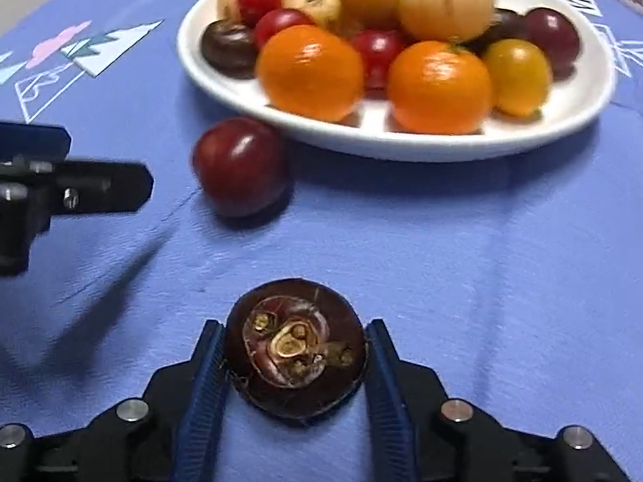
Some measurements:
Side to side, the width of the loose plum at (240,164) is about 1.4 inches.
Seen from the camera, the dark brown fruit at (296,354) lies at a depth of 4.2 inches.
